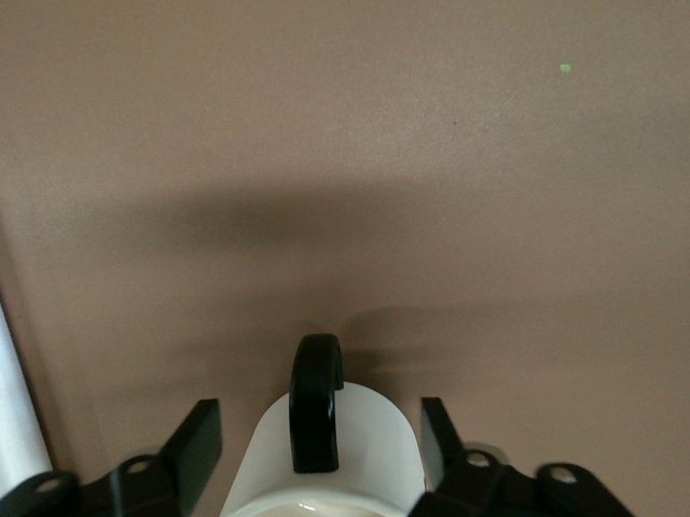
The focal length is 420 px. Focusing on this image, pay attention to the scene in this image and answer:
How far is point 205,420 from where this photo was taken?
0.137 m

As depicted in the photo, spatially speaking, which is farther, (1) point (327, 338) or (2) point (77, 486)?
(1) point (327, 338)

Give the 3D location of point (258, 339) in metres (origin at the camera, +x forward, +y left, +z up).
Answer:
(0.216, 0.046, -0.041)

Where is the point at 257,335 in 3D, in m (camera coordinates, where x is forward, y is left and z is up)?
(0.216, 0.047, -0.039)

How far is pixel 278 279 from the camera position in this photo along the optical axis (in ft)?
0.688

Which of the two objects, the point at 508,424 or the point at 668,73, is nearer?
the point at 668,73

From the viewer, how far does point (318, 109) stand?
19.3 cm

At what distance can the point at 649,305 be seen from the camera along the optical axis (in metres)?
0.206

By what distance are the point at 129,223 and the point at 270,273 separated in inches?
2.91

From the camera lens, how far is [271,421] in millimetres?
193

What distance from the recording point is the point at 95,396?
22.6cm

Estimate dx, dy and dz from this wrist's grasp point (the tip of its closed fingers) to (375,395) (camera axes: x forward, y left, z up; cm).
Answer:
(4.3, -2.5, -0.8)

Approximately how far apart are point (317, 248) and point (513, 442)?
148 mm

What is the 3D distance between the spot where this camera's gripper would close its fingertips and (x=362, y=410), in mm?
30

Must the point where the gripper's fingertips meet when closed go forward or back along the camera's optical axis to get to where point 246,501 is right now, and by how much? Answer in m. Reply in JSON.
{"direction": "back", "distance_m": 0.021}

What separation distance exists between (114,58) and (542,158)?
0.205 m

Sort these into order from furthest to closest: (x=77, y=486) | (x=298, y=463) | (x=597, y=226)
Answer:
(x=597, y=226), (x=298, y=463), (x=77, y=486)

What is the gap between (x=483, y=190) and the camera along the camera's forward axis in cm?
19.8

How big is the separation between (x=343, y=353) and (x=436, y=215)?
84mm

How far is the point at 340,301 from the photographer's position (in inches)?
8.31

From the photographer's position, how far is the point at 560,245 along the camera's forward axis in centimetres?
20.2

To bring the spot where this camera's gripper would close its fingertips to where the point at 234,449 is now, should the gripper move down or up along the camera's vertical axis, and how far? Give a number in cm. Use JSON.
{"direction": "down", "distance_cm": 4.5}

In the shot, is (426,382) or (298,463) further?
(426,382)

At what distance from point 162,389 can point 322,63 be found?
18.6 cm

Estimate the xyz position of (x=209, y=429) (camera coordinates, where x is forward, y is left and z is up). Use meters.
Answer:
(0.142, 0.047, -0.058)

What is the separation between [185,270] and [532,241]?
172 millimetres

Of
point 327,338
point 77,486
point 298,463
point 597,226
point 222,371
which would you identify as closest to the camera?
point 77,486
